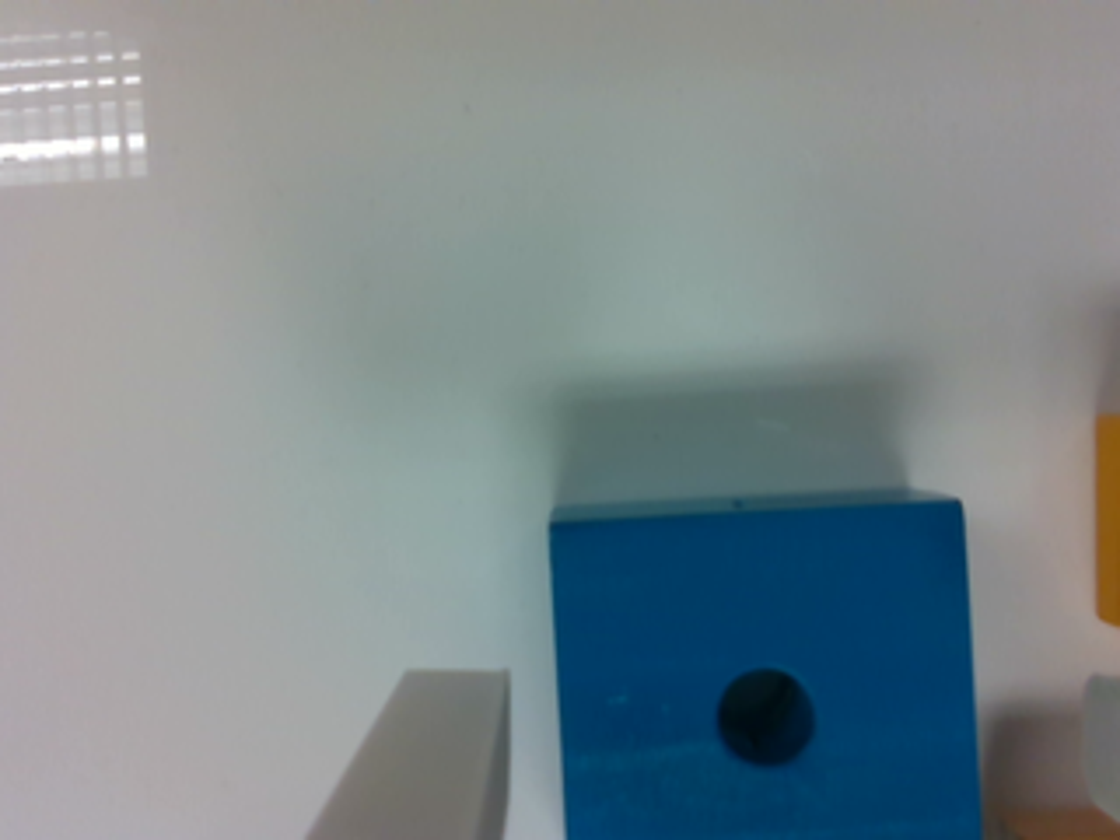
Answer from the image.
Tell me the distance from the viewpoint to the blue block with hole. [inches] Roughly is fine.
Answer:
7
